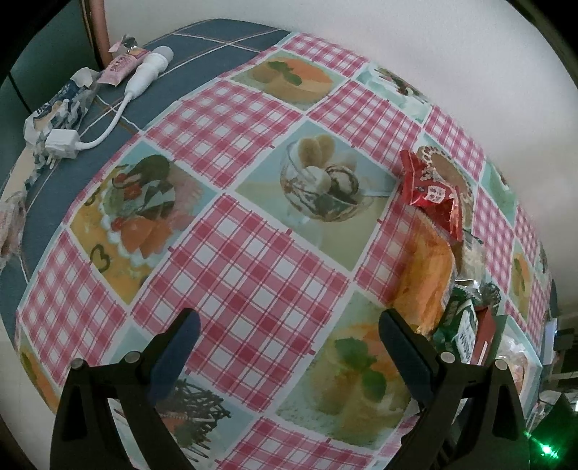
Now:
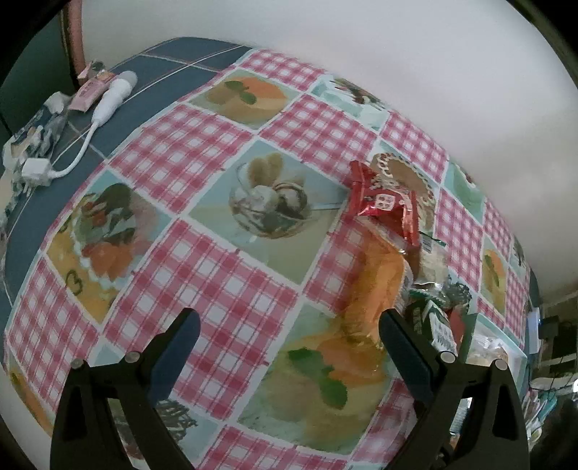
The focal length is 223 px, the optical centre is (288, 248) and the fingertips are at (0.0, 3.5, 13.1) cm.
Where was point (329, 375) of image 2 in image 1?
[371, 366]
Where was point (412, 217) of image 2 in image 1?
[458, 212]
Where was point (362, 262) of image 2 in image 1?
[409, 253]
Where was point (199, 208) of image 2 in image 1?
[247, 184]
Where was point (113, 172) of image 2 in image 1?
[150, 143]
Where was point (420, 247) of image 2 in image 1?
[462, 243]
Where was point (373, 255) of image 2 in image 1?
[423, 247]
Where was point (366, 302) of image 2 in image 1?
[418, 293]
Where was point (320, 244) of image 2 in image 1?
[371, 232]
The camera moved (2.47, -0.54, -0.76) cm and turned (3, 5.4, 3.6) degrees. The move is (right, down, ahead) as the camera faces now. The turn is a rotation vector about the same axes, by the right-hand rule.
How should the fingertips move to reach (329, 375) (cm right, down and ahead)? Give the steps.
Match in image 1: (371, 366)
Lens distortion: too large to triangulate
Depth by eye ~ 15.6 cm
Right of the camera ~ 3.3 cm
Down from the camera ~ 10.1 cm
Offset = (right, down, depth) - fingertips = (3.3, 10.1, 15.6) - (0.0, 3.5, 13.1) = (3.3, 6.6, 2.5) cm
If I closed now, would that point be between the fingertips? no
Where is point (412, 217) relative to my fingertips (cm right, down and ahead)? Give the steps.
Match in image 1: (458, 212)
Lens distortion: too large to triangulate
Depth by eye ~ 19.7 cm
Right of the camera ~ 12.5 cm
Down from the camera ~ -3.1 cm
Offset = (right, down, depth) - fingertips = (12.5, -3.1, 19.7) - (0.0, 3.5, 13.1) = (12.5, -6.6, 6.6) cm
If I closed now, would that point be between the fingertips? no
